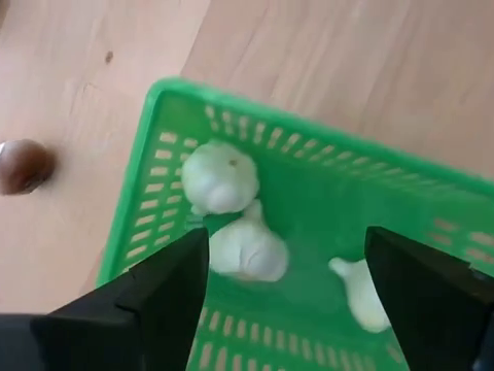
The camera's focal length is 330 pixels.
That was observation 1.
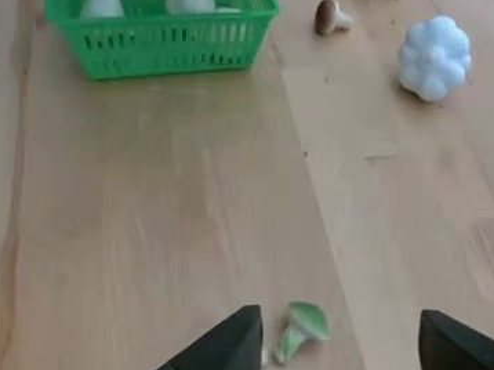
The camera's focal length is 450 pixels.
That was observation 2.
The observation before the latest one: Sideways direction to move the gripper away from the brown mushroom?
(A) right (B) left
A
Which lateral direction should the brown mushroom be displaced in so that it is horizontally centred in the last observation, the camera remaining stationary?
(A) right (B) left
B
